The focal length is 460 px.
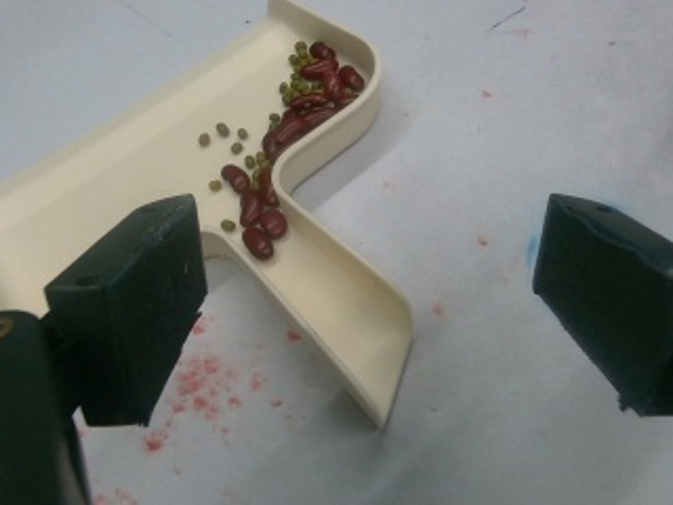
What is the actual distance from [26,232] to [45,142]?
54 mm

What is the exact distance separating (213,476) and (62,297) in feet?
0.258

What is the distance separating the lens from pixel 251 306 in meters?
0.151

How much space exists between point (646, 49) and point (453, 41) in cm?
7.9

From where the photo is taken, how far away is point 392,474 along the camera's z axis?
4.65 inches

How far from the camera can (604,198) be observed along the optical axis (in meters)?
0.151

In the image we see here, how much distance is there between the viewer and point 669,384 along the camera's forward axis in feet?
0.233

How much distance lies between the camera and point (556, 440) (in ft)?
0.381

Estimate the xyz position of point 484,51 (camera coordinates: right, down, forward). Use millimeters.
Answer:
(66, -89, 200)

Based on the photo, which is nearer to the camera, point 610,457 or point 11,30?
point 610,457

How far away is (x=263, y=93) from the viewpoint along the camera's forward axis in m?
0.207

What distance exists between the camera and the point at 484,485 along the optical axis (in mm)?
114

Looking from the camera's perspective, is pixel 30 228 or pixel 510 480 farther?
pixel 30 228

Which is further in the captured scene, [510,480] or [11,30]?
[11,30]

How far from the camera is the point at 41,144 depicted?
0.701 ft

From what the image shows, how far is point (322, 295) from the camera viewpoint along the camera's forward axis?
5.86 inches

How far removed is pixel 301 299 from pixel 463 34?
0.484ft

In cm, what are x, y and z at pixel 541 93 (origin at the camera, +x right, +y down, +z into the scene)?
(8.3, -6.4, 18.1)

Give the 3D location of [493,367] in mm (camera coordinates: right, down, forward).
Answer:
(45, 33, 128)

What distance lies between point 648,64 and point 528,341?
5.27 inches

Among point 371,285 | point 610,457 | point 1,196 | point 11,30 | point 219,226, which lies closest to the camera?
point 610,457

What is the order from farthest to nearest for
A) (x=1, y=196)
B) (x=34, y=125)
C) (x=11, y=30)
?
(x=11, y=30) > (x=34, y=125) > (x=1, y=196)

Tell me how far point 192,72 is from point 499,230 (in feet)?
0.543
